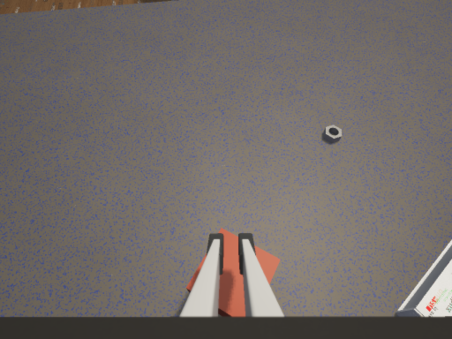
Compared with the jaws, the surface at (x=33, y=185) is off to the left.
Compared with the jaws, the nut is off to the right.
Compared with the jaws, the surface at (x=433, y=268) is off to the right.
Compared with the jaws, the surface at (x=138, y=48) is off to the left.
